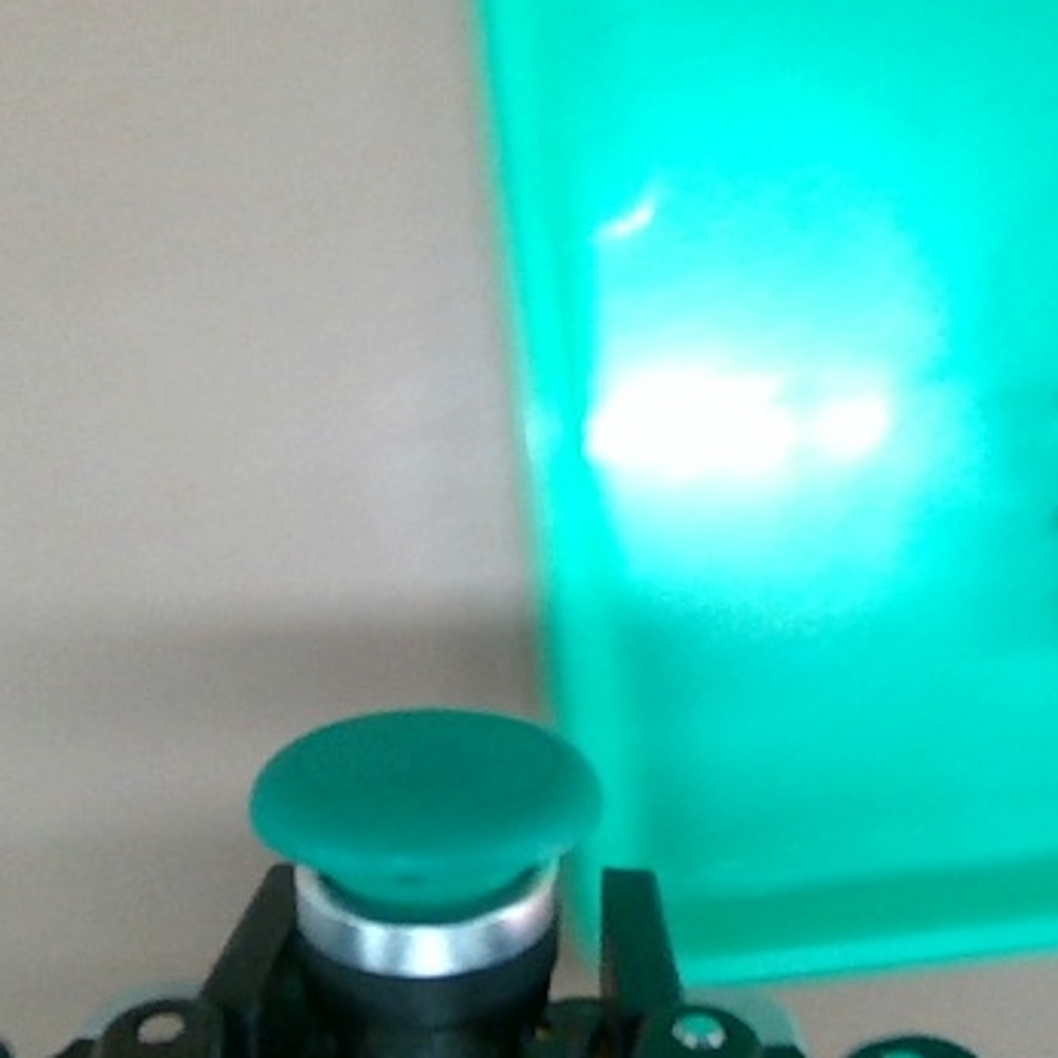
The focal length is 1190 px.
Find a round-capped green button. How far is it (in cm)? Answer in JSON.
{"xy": [420, 808], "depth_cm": 12.5}
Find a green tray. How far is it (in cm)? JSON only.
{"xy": [943, 105], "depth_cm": 35.5}
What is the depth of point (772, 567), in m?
0.353
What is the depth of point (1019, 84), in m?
0.355
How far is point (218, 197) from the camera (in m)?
0.355
